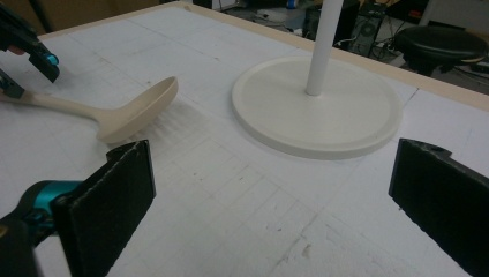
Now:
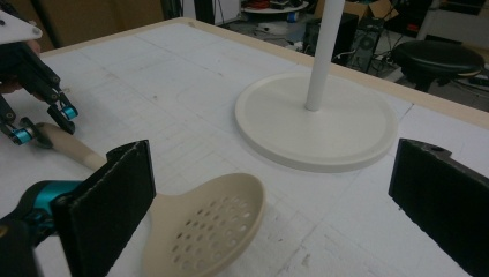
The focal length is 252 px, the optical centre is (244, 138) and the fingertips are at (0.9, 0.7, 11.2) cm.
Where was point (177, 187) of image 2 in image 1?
[171, 176]
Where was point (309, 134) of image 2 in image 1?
[310, 120]
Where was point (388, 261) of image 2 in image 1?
[392, 251]
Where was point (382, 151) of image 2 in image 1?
[386, 137]
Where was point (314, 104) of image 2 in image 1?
[315, 89]
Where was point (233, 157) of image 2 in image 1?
[230, 144]
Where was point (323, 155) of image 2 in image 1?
[325, 141]
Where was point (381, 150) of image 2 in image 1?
[385, 136]
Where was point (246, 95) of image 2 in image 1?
[243, 79]
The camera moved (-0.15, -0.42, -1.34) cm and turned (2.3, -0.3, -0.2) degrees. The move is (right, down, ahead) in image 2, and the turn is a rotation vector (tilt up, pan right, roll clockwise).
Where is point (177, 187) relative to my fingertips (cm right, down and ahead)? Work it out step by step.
In image 1: (171, 176)
Lens distortion: small
Corrected for the turn = (171, 176) rotated by (-2.3, 0.3, 0.2) degrees = (172, 186)
Parallax in x = 172 - 177 = -5 px, too small to triangulate
Depth: about 25.1 cm
Right of the camera = (x - centre x) * depth / focal length = (177 - 244) * 25.1 / 252 = -6.7 cm
Down from the camera = (y - centre y) * depth / focal length = (187 - 138) * 25.1 / 252 = 4.9 cm
Offset = (right, down, depth) - fingertips = (-6.7, 4.9, 25.1) - (0.9, 0.7, 11.2) = (-7.6, 4.2, 13.9) cm
Between the fingers? no
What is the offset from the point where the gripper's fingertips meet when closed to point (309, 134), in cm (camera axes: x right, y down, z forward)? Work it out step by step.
In image 1: (310, 120)
Lens distortion: small
Corrected for the turn = (310, 120) rotated by (-2.3, 0.3, 0.2) degrees = (311, 130)
Parallax in y = 130 - 134 = -4 px, too small to triangulate
Depth: about 29.2 cm
Right of the camera = (x - centre x) * depth / focal length = (309 - 244) * 29.2 / 252 = 7.5 cm
Down from the camera = (y - centre y) * depth / focal length = (134 - 138) * 29.2 / 252 = -0.5 cm
Offset = (right, down, depth) - fingertips = (7.5, -0.5, 29.2) - (0.9, 0.7, 11.2) = (6.6, -1.2, 18.0) cm
Between the fingers? no
